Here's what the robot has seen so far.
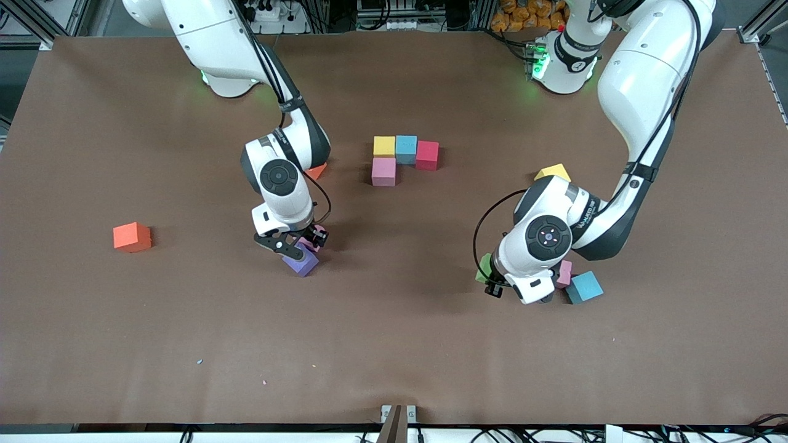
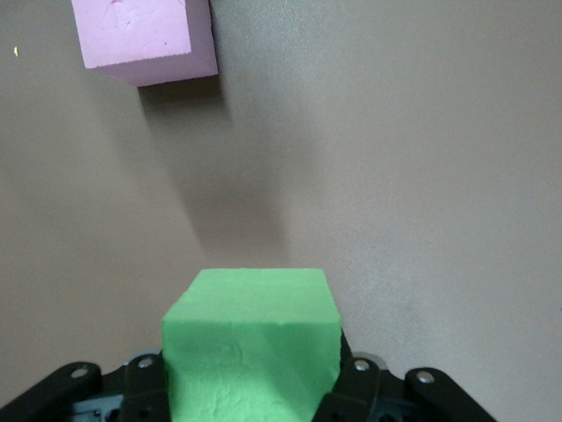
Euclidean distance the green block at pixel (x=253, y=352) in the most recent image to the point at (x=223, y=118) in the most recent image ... 17.7 cm.
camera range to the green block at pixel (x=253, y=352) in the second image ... 10.6 cm.
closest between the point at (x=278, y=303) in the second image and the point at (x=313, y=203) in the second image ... The point at (x=278, y=303) in the second image.
